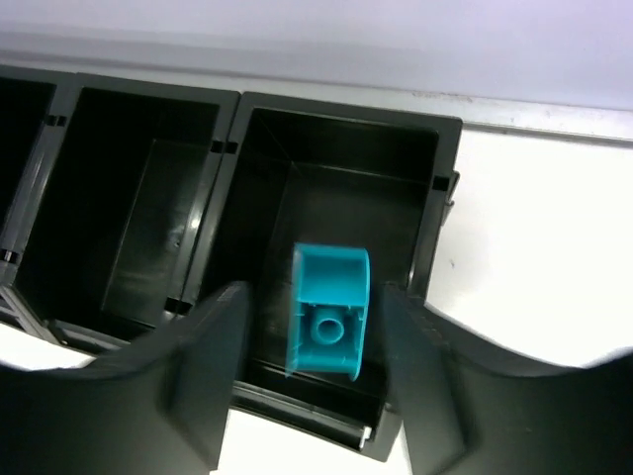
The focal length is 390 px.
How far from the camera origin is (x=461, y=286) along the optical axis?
0.800ft

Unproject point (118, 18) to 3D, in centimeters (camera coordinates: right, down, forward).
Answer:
(-14.0, -15.6, 27.7)

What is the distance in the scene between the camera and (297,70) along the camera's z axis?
0.29 m

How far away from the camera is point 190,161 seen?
30.1 cm

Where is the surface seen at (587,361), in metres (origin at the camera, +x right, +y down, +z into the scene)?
(0.157, 0.072, 0.221)

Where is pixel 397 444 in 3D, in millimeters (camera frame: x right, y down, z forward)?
(51, 127, 235)

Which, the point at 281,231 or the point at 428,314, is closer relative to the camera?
the point at 428,314

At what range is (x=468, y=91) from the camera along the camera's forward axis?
0.861 ft

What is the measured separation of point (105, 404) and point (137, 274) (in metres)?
0.26

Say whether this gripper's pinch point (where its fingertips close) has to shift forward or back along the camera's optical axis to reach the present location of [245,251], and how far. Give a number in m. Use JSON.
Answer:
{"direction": "forward", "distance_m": 0.088}

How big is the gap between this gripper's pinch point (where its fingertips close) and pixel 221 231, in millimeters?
77

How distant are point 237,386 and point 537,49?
0.821ft

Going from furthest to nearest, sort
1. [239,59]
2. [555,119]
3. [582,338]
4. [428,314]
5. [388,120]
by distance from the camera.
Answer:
1. [239,59]
2. [555,119]
3. [582,338]
4. [388,120]
5. [428,314]

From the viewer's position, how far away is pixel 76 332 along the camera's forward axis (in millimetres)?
248

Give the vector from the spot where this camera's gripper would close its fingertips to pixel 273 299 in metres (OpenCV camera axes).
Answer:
(-0.027, 0.022, 0.114)

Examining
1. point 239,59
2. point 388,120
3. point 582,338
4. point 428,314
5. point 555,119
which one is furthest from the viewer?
point 239,59

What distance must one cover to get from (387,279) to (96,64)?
32.7 centimetres

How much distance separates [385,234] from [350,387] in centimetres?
10.0

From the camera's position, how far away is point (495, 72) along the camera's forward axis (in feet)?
0.78

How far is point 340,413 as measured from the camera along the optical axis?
0.678ft

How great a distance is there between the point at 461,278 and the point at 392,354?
5.40 inches

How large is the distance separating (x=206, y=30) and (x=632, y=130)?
284mm

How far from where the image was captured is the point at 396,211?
256 millimetres

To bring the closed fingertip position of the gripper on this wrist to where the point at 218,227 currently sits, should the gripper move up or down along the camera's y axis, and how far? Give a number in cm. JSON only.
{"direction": "up", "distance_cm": 2.5}

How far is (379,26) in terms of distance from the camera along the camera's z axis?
22.4 cm
